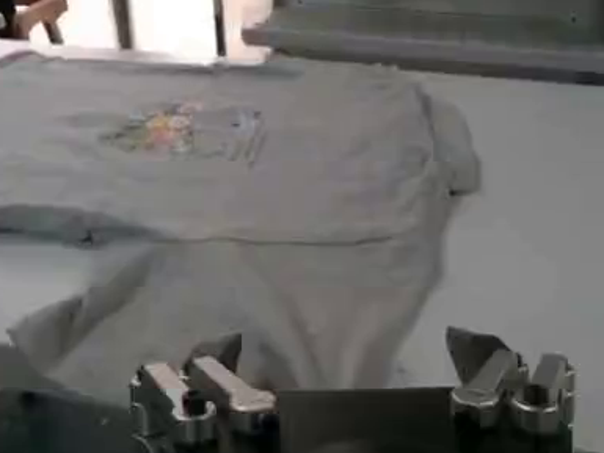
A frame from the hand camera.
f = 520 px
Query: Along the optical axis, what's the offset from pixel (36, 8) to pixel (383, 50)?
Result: Roughly -40.5 cm.
